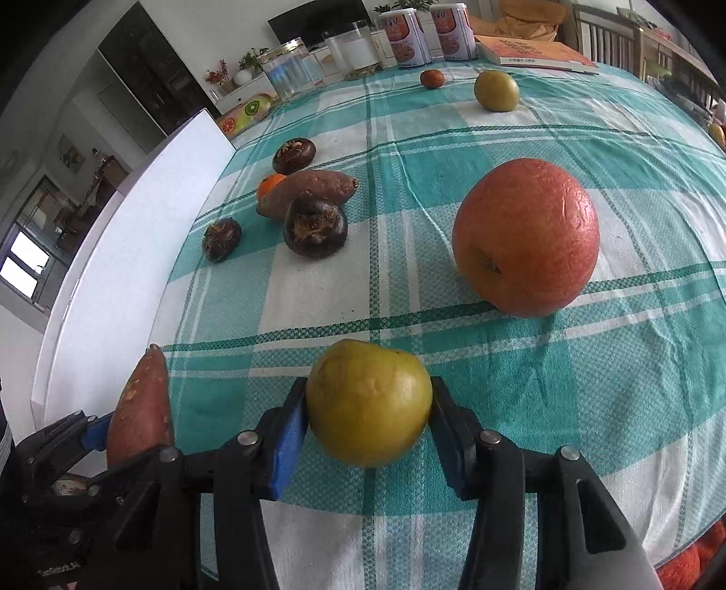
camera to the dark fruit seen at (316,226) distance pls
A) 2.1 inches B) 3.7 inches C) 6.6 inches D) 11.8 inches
C)
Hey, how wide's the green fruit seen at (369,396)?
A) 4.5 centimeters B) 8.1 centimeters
A)
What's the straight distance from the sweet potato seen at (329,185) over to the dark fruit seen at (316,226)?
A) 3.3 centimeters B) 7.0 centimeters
A)
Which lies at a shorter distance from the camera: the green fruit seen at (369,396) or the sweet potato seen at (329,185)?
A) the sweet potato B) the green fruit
B)
